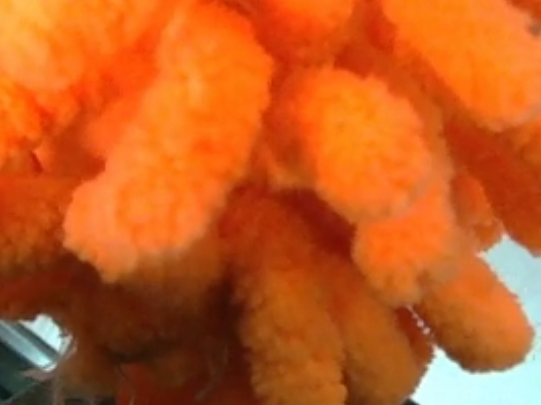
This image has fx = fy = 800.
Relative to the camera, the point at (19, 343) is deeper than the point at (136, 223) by thirty-three centimetres.
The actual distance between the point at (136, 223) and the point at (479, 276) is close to four centimetres.
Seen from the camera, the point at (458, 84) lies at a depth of seven centimetres.
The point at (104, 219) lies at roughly six centimetres from the camera.
